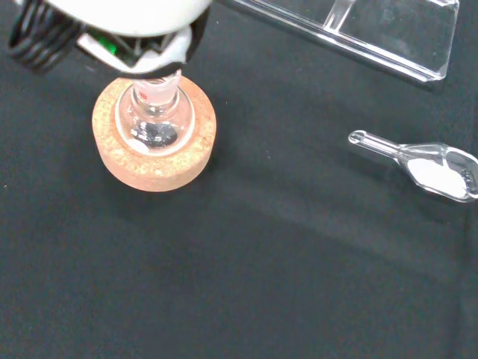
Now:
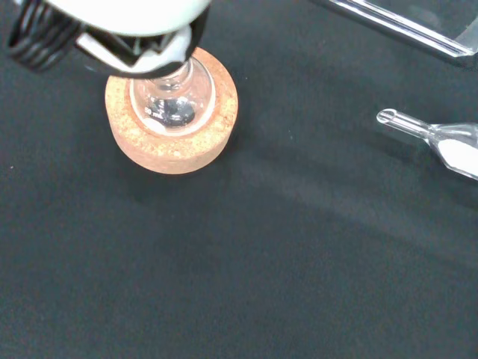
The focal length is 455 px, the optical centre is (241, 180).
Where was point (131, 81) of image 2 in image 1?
[117, 106]
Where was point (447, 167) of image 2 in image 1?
[417, 184]
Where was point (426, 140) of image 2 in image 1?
[396, 159]
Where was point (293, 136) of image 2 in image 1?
[270, 156]
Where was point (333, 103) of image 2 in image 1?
[309, 125]
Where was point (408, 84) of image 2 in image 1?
[379, 107]
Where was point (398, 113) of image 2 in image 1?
[368, 134]
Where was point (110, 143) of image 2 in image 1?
[98, 164]
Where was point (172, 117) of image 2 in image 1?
[155, 138]
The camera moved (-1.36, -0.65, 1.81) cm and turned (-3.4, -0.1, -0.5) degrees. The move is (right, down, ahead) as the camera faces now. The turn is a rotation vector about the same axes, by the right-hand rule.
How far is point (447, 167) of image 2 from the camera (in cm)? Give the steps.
Same point in image 1: (417, 184)
Lens distortion: small
With the camera's turn undone = (417, 184) rotated by (3.4, 0.1, 0.5) degrees = (418, 159)
Parallax in x = 418 − 447 = -29 px
Pixels from centre = 418 − 241 = 177 px
Depth = (focal length × move right − pixels from centre × move ahead) ÷ parallax = (455 × (-1.36) − 177 × 1.81) ÷ (-29) = (-618.8 − 320.37) ÷ (-29) = -939.17 ÷ (-29) = 32.4 cm
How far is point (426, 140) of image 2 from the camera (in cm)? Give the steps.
Same point in image 1: (396, 159)
Lens distortion: small
With the camera's turn undone = (396, 159) rotated by (3.4, 0.1, 0.5) degrees = (398, 133)
Parallax in x = 398 − 426 = -28 px
Pixels from centre = 398 − 241 = 157 px
Depth = (focal length × move right − pixels from centre × move ahead) ÷ parallax = (455 × (-1.36) − 157 × 1.81) ÷ (-28) = (-618.8 − 284.17) ÷ (-28) = -902.97 ÷ (-28) = 32.2 cm
